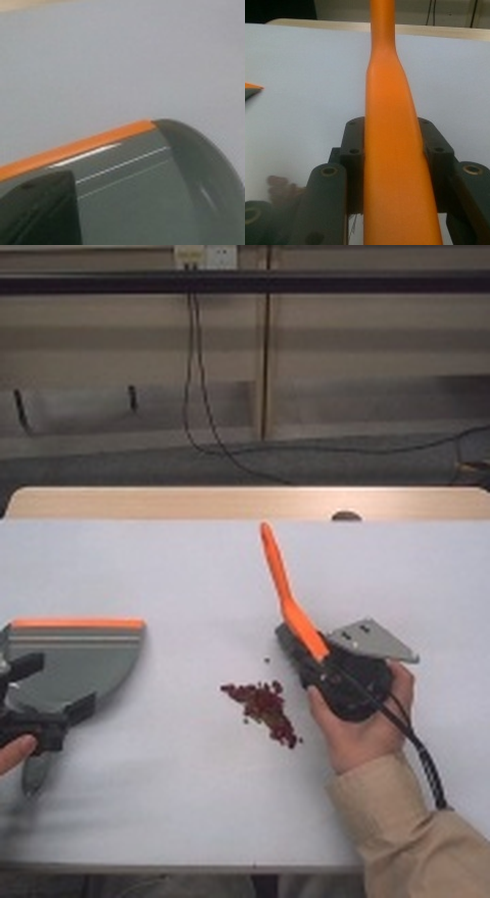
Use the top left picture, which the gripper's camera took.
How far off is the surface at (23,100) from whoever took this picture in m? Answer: Approximately 0.289 m.
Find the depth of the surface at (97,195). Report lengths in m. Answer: Roughly 0.215 m.
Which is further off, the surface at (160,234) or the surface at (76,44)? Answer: The more distant is the surface at (76,44).
